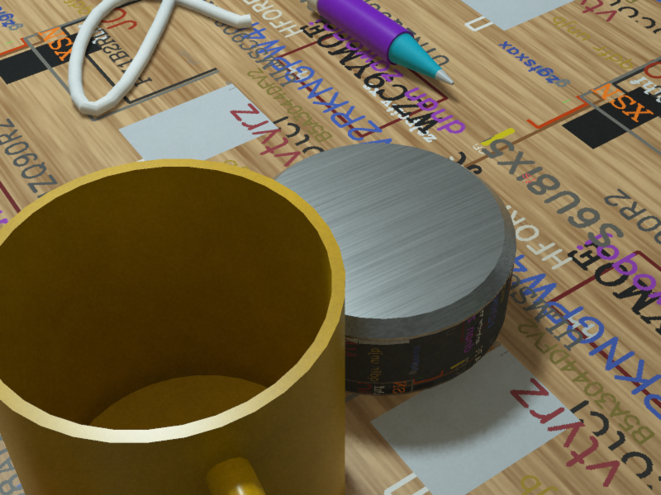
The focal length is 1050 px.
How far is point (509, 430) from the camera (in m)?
0.312
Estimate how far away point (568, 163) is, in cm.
39.5
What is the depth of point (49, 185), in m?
0.389
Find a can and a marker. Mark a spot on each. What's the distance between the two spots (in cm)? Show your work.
Can: at (411, 261), depth ≈ 31.2 cm
Marker: at (379, 35), depth ≈ 43.2 cm
Gap across the image ≈ 9.2 cm
Depth gap = 43.2 - 31.2 = 12.0 cm
Straight-line distance = √(gap across the image² + depth gap²) = √(9.2² + 12.0²) = 15.1 cm
